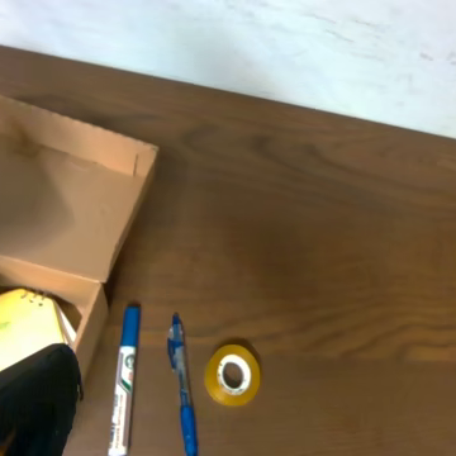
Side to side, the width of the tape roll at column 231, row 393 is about 54mm.
